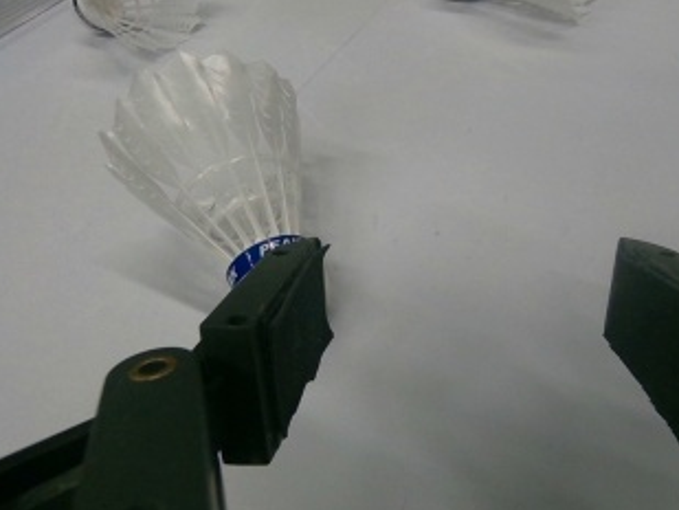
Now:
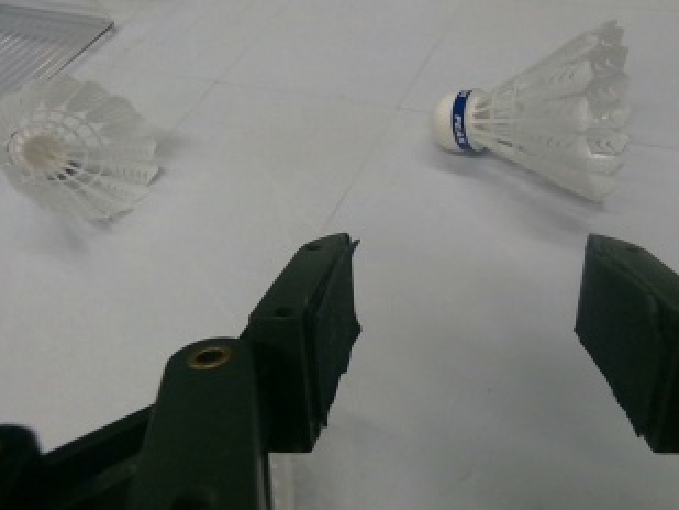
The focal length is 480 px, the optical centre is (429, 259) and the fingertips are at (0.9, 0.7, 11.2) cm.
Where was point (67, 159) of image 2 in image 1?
[121, 15]
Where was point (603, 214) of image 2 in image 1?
[577, 28]
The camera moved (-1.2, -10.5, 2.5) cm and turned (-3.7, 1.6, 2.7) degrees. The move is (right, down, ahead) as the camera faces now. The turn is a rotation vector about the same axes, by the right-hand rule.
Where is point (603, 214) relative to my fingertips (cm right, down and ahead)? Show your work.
Match in image 1: (577, 28)
Lens distortion: small
Without the rotation = (577, 28) rotated by (3.7, -1.6, -2.7) degrees = (555, -16)
Disparity in y = -16 − 214 = -230 px
Pixels from centre = -16 − 259 = -275 px
Depth = (focal length × move down − pixels from centre × move ahead) / disparity = (480 × (-10.5) − (-275) × 2.5) / (-230) = (-5040 − (-687.5)) / (-230) = -4352.5 / (-230) = 18.9 cm
Right of the camera = (x − centre x) × depth / focal length = (603 − 429) × 18.9 / 480 = 6.9 cm
Down from the camera = (y − centre y) × depth / focal length = (214 − 259) × 18.9 / 480 = -1.8 cm
Offset = (right, down, depth) − fingertips = (6.9, -1.8, 18.9) − (0.9, 0.7, 11.2) = (6.0, -2.5, 7.7) cm
Between the fingers? no
